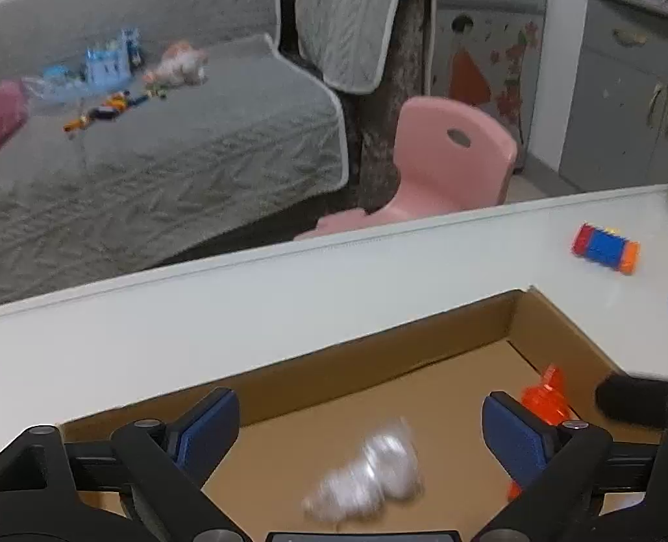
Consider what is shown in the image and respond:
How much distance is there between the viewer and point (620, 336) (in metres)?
0.343

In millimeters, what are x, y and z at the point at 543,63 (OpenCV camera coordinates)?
(634, -648, 1299)

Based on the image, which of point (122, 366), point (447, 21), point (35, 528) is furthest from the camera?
point (447, 21)

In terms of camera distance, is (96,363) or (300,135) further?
(300,135)

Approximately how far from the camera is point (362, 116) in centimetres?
104.5

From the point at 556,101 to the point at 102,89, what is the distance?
4.236ft

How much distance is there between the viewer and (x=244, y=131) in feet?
3.166

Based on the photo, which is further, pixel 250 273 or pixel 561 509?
pixel 250 273

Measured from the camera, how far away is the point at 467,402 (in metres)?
0.300

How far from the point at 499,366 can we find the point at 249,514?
19.5 centimetres

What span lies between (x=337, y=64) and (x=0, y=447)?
0.942 metres

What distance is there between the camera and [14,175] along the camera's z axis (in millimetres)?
863

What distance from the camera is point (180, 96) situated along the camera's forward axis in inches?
41.40

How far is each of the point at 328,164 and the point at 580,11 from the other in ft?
2.782

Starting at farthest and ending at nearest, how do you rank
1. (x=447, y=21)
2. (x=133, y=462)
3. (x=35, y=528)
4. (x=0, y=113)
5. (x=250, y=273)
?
(x=447, y=21), (x=0, y=113), (x=250, y=273), (x=133, y=462), (x=35, y=528)

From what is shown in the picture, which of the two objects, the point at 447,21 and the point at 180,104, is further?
the point at 447,21

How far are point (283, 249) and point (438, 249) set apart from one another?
0.143 m

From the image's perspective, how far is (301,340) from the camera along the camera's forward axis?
1.168 ft

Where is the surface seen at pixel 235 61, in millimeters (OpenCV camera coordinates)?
(-272, -570, 1223)

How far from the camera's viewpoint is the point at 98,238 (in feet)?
3.216

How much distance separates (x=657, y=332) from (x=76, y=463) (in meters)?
0.418

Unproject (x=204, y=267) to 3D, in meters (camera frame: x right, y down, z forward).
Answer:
(-0.117, -0.004, 0.428)

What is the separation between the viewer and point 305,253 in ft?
1.442
